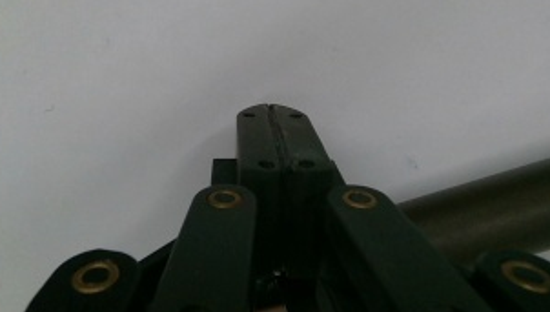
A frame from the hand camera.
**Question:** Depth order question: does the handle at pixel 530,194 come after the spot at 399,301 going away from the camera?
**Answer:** Yes

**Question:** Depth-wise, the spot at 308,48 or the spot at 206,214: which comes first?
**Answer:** The spot at 206,214

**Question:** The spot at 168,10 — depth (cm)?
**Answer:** Around 13.1cm

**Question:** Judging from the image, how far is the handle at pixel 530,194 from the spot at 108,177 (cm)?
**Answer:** Around 10.8cm

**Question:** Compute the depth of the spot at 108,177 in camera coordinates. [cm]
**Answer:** Around 11.7cm

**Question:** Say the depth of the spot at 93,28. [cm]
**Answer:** Around 13.2cm

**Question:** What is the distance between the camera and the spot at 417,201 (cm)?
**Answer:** Around 8.9cm

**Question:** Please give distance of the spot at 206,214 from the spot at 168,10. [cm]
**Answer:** Around 9.0cm

